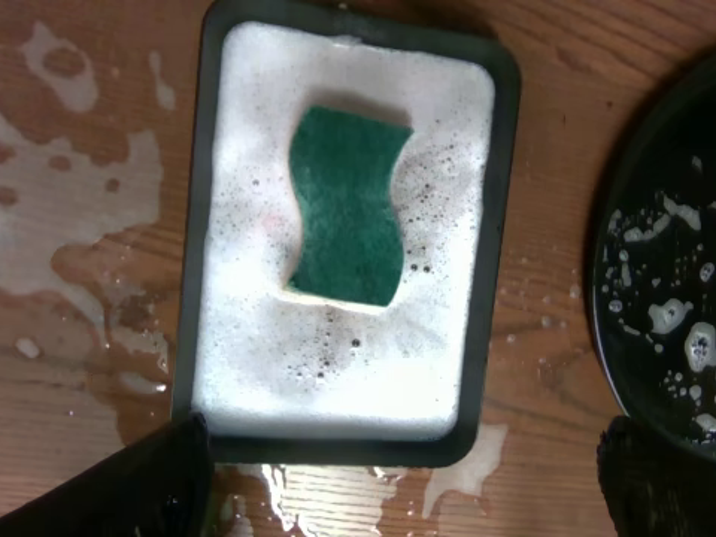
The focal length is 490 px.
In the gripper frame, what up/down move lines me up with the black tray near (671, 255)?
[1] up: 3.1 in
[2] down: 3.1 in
[2] down: 3.1 in
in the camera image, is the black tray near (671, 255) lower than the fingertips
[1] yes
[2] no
[2] no
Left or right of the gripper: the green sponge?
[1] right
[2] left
[2] left
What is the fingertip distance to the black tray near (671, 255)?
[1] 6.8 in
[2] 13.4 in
[2] 13.4 in
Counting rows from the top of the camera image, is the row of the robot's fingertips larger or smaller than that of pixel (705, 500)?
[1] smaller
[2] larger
[1] smaller
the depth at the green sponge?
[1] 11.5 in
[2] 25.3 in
[1] 11.5 in
